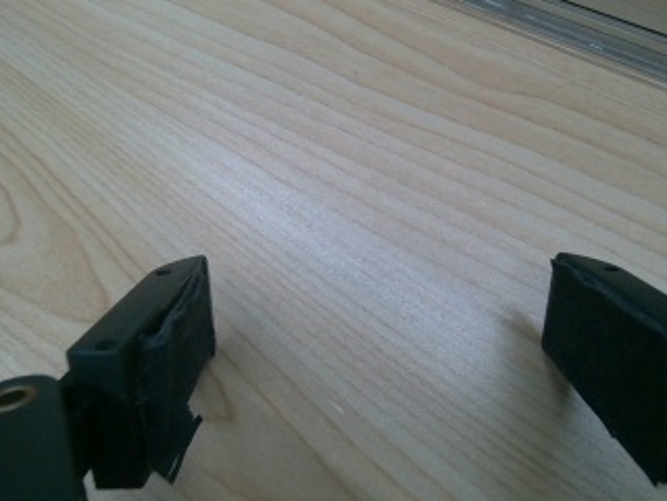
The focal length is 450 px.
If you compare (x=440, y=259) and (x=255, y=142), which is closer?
(x=440, y=259)

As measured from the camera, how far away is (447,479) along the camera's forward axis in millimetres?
89

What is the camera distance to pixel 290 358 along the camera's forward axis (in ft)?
0.335

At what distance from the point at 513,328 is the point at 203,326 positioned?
6.9 centimetres

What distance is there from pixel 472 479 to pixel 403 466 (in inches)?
0.54

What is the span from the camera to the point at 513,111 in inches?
5.40

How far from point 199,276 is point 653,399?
7.4cm

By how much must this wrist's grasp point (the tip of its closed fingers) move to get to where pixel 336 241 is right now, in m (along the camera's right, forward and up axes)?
(-0.009, 0.004, 0.009)

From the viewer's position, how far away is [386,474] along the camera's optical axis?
9.0 centimetres

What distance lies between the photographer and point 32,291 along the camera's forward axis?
0.364ft

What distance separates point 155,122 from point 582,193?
0.125m

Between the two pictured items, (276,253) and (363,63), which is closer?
(276,253)

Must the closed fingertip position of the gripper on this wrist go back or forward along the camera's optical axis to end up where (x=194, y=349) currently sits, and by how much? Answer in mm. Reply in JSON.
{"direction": "back", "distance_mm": 33}

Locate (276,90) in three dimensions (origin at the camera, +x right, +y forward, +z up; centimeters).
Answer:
(-1.8, 14.4, 5.1)

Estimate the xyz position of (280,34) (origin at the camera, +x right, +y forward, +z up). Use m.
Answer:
(-0.018, 0.158, 0.075)

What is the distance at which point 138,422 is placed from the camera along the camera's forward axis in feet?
0.206

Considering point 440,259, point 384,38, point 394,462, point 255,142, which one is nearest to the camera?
point 394,462

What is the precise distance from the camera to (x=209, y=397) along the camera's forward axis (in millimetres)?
98

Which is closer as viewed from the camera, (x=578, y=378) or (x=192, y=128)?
(x=578, y=378)

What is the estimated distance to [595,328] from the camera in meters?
0.074

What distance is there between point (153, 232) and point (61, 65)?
8.0 cm

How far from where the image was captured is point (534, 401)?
9.6 cm

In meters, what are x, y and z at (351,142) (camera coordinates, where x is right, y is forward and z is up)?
(0.005, 0.132, 0.031)

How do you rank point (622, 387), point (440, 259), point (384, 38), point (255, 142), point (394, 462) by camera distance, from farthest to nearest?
1. point (384, 38)
2. point (255, 142)
3. point (440, 259)
4. point (394, 462)
5. point (622, 387)

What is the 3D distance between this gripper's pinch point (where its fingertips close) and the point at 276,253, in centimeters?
2.5

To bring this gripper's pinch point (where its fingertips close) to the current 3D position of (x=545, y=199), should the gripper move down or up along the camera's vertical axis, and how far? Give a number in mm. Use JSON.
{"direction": "up", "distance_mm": 20}
